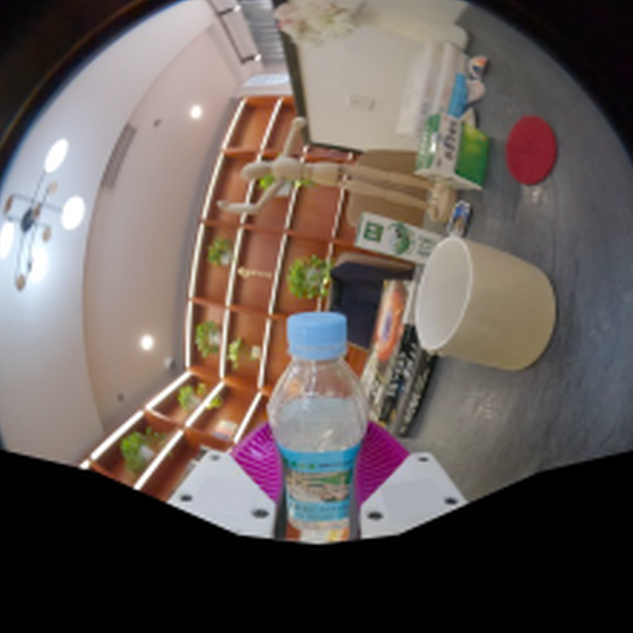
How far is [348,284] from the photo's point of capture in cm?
95.3

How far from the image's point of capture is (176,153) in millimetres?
1619

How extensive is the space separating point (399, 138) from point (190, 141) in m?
2.003

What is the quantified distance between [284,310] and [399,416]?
217.3 centimetres

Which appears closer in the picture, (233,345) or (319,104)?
(319,104)

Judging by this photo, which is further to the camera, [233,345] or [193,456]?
[233,345]

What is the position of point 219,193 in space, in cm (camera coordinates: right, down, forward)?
(-101.2, -127.4, 222.6)

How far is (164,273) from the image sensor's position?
2.044 metres

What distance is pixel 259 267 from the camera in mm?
2348

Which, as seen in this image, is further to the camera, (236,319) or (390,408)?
(236,319)

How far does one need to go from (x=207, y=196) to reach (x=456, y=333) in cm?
260.5

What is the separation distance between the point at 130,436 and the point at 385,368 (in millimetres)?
1944

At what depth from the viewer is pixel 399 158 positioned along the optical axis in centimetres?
86.7

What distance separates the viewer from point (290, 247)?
90.36 inches

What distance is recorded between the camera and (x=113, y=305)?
1498 millimetres

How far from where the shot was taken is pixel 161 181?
5.335 ft

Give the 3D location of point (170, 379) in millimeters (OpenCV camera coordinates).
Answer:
(-1636, 703, 2393)

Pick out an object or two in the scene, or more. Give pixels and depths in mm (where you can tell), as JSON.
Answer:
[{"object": "cream cup", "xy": [488, 302], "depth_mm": 114}, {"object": "water bottle", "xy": [322, 428]}]
